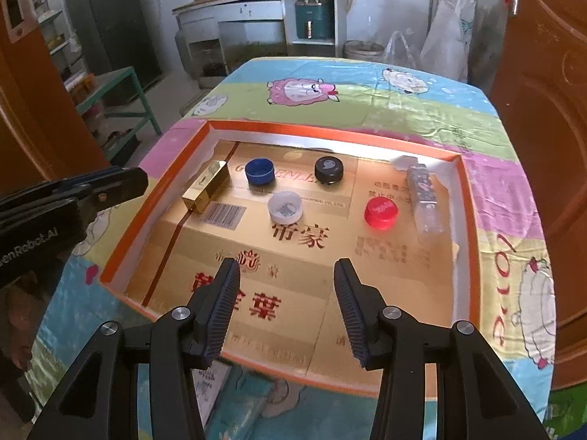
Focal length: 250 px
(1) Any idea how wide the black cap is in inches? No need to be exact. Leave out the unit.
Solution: 1
